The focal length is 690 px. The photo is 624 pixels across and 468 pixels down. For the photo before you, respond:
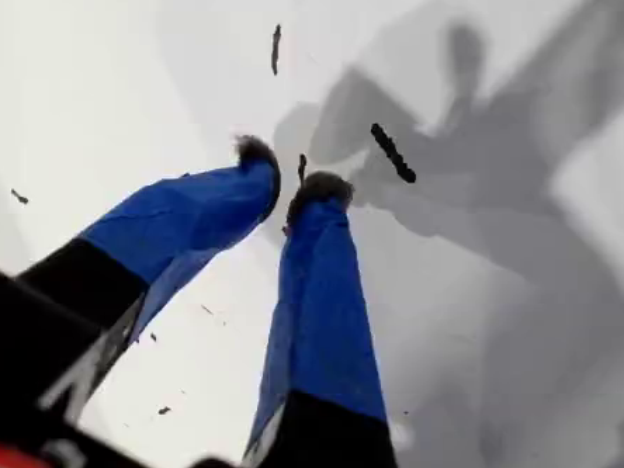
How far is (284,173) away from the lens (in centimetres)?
18.4

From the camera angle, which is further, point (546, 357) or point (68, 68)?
point (68, 68)

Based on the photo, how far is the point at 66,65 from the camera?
0.23 meters

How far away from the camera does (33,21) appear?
23.5 centimetres

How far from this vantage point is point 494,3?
141 mm

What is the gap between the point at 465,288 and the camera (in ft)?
0.52

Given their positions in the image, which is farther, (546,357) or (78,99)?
(78,99)

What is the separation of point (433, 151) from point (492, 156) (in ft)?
0.04

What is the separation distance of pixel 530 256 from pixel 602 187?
2.1 centimetres

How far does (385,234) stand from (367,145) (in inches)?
0.87

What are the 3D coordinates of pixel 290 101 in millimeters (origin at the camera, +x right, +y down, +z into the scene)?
(-6, -34, 177)

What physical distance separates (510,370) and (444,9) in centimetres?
8.1

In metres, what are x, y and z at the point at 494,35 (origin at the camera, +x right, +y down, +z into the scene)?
(0.036, -0.040, 0.142)

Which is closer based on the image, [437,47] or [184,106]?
[437,47]

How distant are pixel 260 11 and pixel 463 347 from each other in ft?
0.32

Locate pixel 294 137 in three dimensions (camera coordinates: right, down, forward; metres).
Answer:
(-0.005, -0.025, 0.179)

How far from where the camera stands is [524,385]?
0.16 m

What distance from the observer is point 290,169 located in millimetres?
182

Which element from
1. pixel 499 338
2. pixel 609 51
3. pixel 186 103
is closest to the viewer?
pixel 609 51

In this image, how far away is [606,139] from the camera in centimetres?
13.4

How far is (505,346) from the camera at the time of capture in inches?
6.20

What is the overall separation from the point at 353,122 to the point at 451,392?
2.76 inches

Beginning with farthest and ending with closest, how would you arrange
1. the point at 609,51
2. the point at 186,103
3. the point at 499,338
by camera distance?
the point at 186,103
the point at 499,338
the point at 609,51
